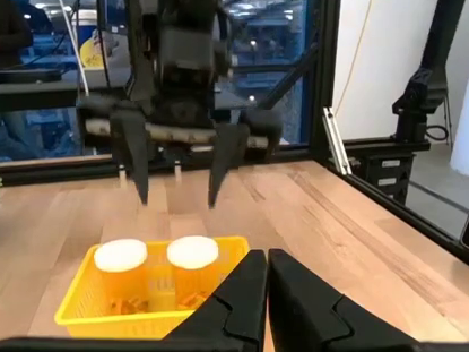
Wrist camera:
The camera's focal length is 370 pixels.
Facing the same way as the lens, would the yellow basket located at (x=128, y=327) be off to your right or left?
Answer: Left
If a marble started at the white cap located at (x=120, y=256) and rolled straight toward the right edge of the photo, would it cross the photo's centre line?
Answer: Yes
